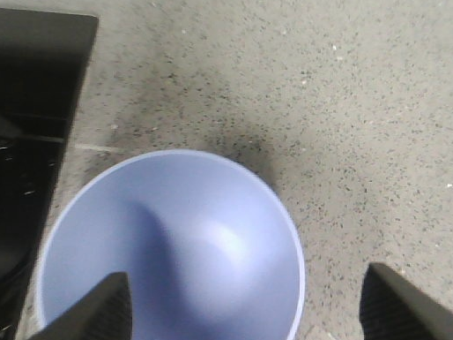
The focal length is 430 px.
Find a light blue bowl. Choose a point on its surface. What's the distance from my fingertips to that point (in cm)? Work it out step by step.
Where the fingertips would meet: at (251, 298), depth: about 11.7 cm
Light blue bowl: at (204, 241), depth: about 30.6 cm
Ahead = object depth - fingertip depth = 30.6 - 11.7 = 18.9 cm
Right of the fingertips: about -3.2 cm
Down from the fingertips: about 1.1 cm
Straight-line distance = sqrt(ahead^2 + right^2 + down^2) = sqrt(18.9^2 + (-3.2)^2 + 1.1^2) = 19.2 cm
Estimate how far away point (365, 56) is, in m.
0.356
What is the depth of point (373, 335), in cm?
10.7
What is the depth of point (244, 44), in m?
0.365
